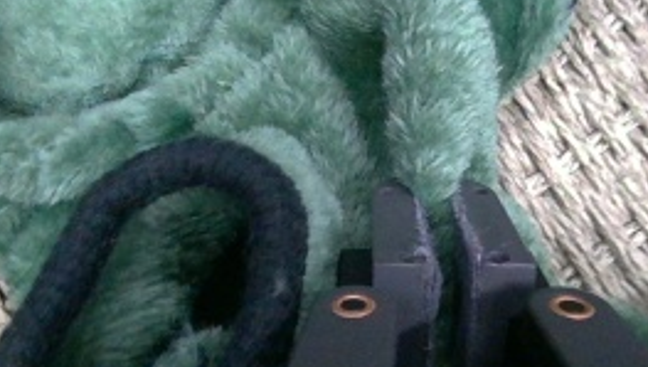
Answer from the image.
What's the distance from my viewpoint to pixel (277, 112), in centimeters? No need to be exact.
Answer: Around 13 centimeters
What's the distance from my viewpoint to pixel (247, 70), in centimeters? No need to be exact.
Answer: Around 13 centimeters
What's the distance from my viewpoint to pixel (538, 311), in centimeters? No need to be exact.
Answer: Around 7 centimeters
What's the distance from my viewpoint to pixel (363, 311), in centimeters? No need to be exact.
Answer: Around 7 centimeters
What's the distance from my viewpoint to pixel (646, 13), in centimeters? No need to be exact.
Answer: Around 14 centimeters
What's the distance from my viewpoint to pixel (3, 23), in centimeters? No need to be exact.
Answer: Around 15 centimeters
